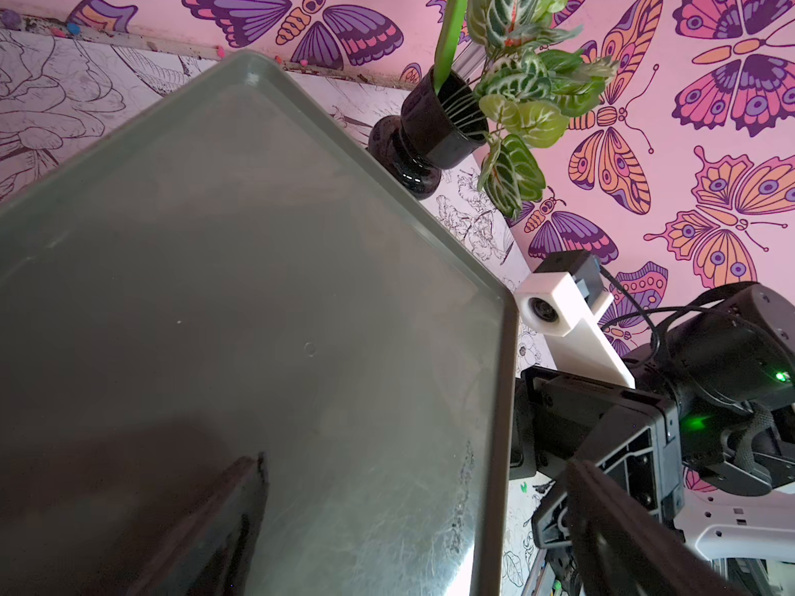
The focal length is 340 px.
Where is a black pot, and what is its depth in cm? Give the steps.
Location: (417, 142)
Edge pixels: (403, 103), (460, 161)
Size in pixels = sqrt((460 - 403)**2 + (161 - 103)**2) = 81 px
Real size ~ 8.3 cm
Distance = focal length * real size / size in pixels = 340 * 8.3 / 81 = 34.8 cm
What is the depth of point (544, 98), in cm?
29.4
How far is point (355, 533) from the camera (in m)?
0.119
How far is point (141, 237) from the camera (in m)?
0.107
